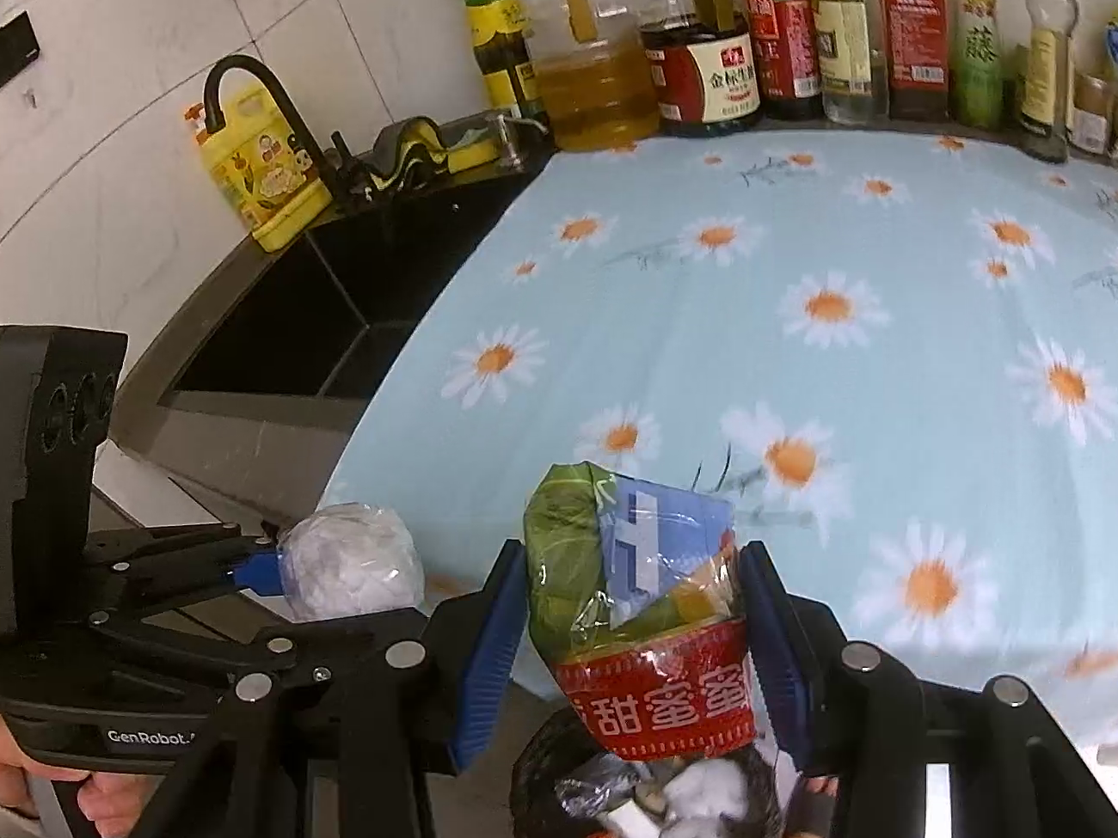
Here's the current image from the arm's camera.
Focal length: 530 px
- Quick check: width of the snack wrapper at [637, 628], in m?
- ~0.044 meters
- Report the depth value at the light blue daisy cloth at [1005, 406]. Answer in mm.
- ~192 millimeters
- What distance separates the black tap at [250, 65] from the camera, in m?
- ~0.382 meters
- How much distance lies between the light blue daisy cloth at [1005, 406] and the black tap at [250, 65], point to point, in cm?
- ~75.8 centimeters
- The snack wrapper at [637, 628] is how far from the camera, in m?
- ~0.100 meters
